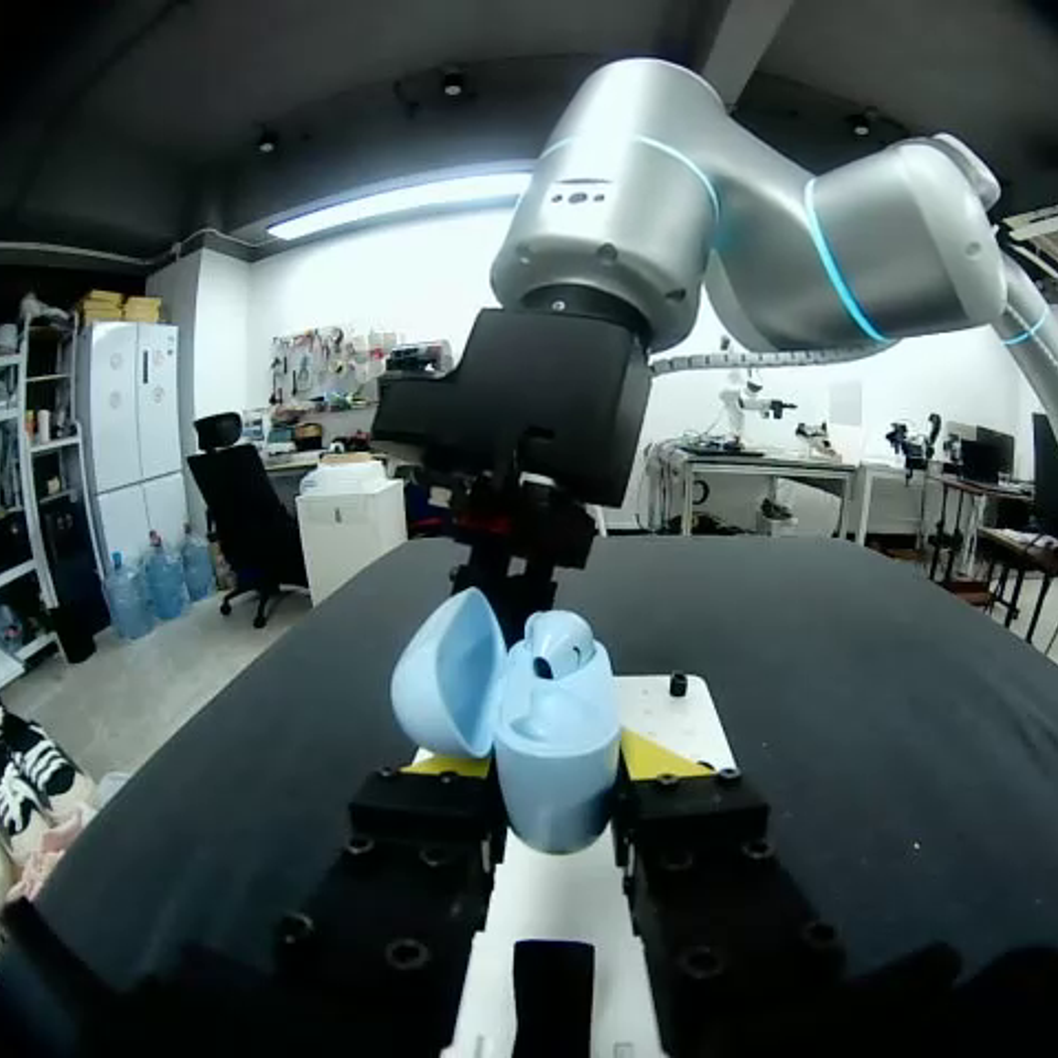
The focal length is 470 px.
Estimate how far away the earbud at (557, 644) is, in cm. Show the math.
Actual span ~ 1.5 cm
Edge pixels: (527, 644), (594, 644)
Span in the image = 594 - 527 = 67 px
Distance = focal length * actual span / span in the image = 470 * 1.5 / 67 = 10.5 cm
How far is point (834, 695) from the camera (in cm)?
26.3
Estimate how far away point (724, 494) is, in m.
2.99
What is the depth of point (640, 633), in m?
0.36
